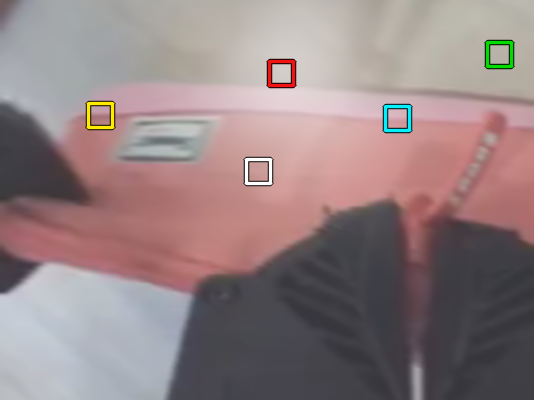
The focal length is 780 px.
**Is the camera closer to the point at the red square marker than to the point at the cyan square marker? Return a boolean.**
False

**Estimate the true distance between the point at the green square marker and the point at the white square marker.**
9.2 centimetres.

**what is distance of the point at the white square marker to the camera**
25.4 centimetres.

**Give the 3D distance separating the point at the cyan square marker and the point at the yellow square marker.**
11.4 centimetres.

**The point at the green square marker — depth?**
25.9 centimetres.

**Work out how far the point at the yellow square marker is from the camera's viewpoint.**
30.3 centimetres.

